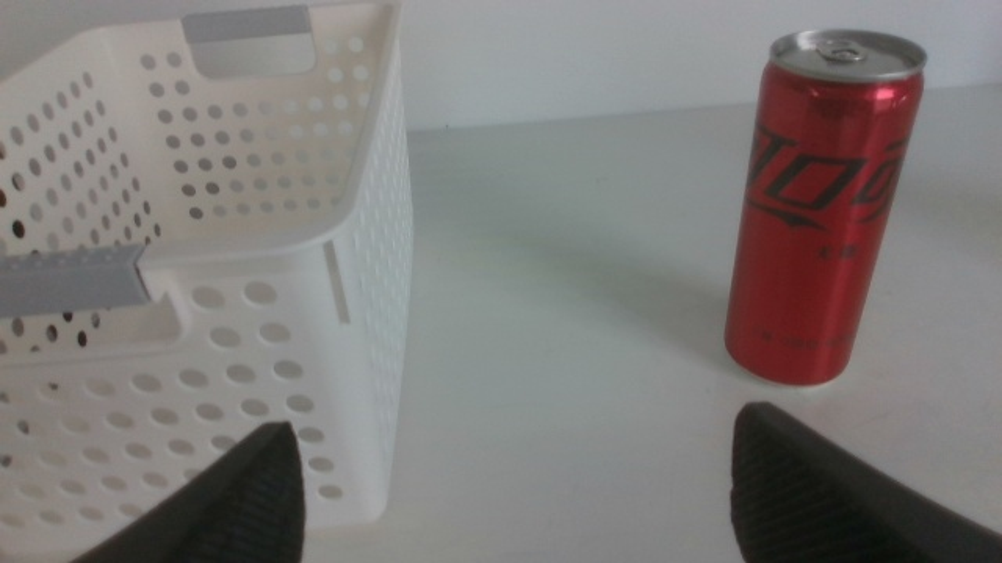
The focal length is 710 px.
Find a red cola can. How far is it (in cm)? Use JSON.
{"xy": [839, 93], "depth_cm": 24.1}
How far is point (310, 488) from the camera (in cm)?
26.5
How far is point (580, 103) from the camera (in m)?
0.61
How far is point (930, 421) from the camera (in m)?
0.30
